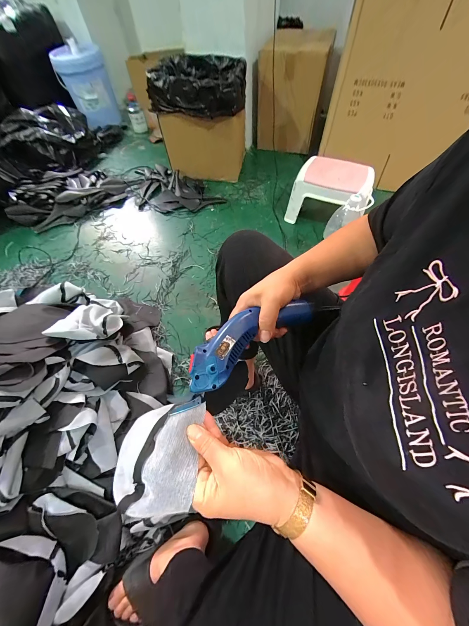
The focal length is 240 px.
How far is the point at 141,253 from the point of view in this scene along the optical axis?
1058mm

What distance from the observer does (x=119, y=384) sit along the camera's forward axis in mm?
739

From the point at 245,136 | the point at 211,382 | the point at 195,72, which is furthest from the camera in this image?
the point at 245,136

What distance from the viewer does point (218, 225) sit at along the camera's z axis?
1.136 meters

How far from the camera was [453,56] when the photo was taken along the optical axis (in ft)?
2.957

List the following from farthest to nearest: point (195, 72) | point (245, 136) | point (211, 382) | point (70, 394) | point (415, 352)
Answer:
point (245, 136) > point (195, 72) > point (70, 394) > point (211, 382) > point (415, 352)

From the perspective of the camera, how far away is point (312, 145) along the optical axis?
4.627ft

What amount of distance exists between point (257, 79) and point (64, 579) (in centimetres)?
193.4

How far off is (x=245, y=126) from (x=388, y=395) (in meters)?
1.502

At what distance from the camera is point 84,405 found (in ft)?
2.100

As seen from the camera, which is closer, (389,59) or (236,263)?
(236,263)

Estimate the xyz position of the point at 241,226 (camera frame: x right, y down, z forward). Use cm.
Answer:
(3.2, -42.4, 117.9)

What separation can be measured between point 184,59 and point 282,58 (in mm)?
466

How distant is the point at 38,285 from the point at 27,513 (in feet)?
2.574

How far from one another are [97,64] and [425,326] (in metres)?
1.816

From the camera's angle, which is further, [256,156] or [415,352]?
[256,156]

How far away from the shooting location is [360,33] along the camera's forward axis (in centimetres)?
95.1

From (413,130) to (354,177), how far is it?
0.394m

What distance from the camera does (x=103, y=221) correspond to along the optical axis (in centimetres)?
117.3

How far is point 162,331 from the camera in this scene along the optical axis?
85.9cm

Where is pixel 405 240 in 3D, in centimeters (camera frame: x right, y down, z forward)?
(17.5, -7.5, 24.8)

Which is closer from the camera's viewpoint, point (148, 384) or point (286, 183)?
point (148, 384)

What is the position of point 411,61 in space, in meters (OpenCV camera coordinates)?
(0.689, -0.982, 0.938)
